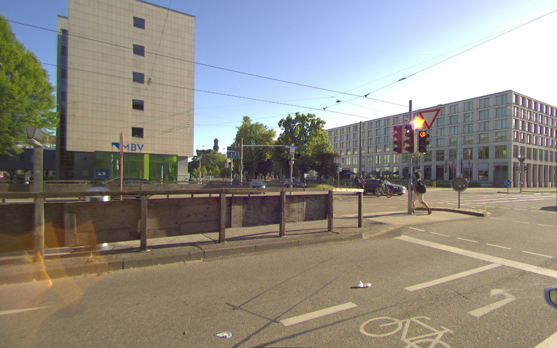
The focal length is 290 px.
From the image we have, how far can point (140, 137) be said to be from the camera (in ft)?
118

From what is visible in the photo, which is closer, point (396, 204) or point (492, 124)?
point (396, 204)

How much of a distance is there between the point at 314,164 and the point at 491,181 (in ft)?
159

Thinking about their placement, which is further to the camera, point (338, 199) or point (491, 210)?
point (338, 199)

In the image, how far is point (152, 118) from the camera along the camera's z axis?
36.6 m

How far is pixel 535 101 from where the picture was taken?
7756 cm

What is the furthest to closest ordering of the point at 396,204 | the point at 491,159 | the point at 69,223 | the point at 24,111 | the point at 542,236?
the point at 491,159 → the point at 24,111 → the point at 396,204 → the point at 542,236 → the point at 69,223

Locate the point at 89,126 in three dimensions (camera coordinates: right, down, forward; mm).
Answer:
(-22261, -5516, 33227)

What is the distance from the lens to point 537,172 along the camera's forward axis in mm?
79405

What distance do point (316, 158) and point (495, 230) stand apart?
50935 millimetres

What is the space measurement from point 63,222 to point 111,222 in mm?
655

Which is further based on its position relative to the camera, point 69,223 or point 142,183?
point 142,183

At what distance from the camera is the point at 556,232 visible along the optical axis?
8.05 m

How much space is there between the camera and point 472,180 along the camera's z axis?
225 feet

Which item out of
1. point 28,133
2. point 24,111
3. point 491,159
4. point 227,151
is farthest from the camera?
point 491,159

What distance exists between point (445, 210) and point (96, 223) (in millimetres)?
12428

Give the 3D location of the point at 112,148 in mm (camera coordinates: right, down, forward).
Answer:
(-20195, -3222, 34417)

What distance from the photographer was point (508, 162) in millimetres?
69760

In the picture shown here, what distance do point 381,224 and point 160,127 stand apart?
35.0m

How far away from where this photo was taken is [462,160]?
78561mm

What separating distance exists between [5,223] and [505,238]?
1007 cm

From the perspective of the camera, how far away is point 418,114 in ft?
36.4

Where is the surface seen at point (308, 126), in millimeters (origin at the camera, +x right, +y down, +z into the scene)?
(6467, -11305, 67273)
